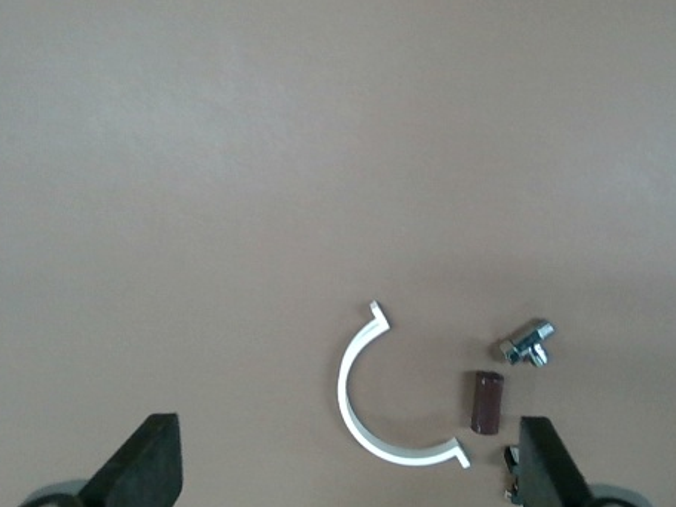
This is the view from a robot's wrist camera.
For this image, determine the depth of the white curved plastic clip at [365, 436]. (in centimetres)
61.0 centimeters
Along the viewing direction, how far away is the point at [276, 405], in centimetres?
62.8 centimeters
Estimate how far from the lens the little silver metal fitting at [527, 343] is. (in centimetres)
58.9 centimeters
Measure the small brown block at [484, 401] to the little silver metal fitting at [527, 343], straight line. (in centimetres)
7.6 centimeters
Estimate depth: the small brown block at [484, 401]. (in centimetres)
59.8 centimeters
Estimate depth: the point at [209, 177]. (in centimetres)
60.4 centimeters
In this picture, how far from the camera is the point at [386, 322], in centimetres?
60.2 centimeters
